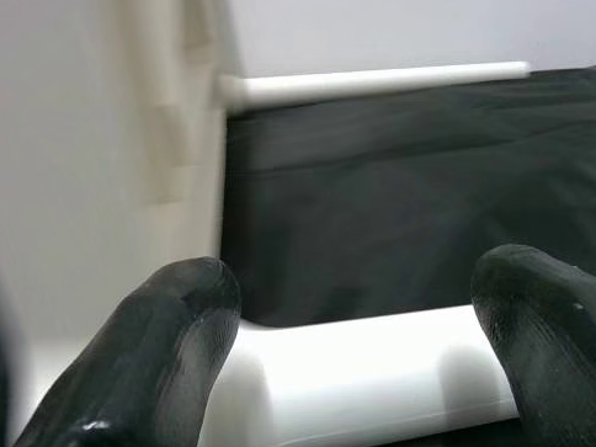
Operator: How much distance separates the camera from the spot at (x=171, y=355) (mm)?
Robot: 66mm
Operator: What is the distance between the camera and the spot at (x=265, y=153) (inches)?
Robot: 18.3in
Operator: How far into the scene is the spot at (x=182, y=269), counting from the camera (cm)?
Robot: 8.7cm
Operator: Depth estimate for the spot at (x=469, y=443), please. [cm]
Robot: 15.0cm
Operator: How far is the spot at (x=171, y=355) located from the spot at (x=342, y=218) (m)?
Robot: 0.250m
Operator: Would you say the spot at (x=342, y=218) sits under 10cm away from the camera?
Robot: No
